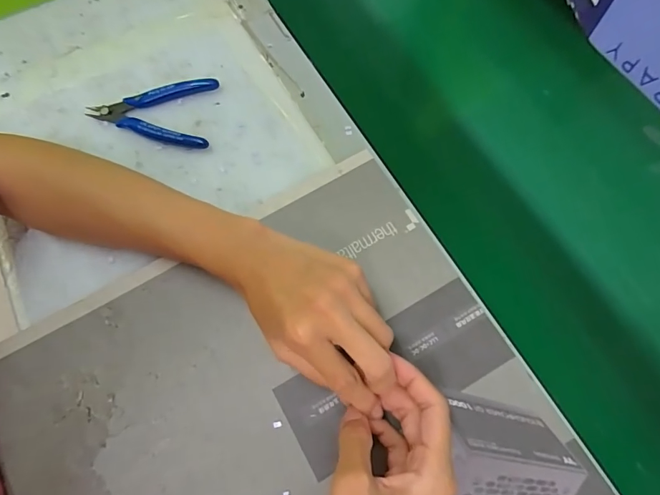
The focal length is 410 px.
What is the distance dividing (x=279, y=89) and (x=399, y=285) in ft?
0.753

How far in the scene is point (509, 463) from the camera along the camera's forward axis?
0.281 meters

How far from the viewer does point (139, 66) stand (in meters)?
0.407

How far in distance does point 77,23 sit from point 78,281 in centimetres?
29.4

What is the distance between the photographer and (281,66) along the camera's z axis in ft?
1.377

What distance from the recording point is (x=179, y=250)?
11.79 inches

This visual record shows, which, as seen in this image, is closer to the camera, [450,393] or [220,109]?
[450,393]

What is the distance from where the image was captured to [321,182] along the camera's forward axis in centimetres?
35.8

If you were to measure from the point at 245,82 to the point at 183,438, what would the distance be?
0.323 meters

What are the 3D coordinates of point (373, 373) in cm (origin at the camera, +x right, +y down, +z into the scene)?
(2.5, 7.4, 23.9)

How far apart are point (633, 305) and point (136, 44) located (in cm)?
54.0

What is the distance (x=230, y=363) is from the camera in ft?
1.019

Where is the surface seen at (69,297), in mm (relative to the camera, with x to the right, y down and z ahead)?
(-213, 41, 333)

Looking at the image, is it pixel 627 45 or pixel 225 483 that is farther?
pixel 225 483

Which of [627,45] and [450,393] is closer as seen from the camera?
[627,45]

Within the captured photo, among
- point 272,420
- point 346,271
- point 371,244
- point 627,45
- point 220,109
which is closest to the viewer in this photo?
point 627,45

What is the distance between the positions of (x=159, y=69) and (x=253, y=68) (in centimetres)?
9.3

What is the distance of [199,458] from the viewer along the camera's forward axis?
289 mm

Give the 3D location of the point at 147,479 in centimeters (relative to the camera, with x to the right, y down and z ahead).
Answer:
(-12.8, 16.3, 28.5)

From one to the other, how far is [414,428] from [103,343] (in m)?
0.246

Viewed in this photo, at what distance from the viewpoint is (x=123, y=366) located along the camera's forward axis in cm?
31.7

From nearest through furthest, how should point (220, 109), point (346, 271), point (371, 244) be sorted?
point (346, 271) → point (371, 244) → point (220, 109)

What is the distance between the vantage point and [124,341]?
32.4cm
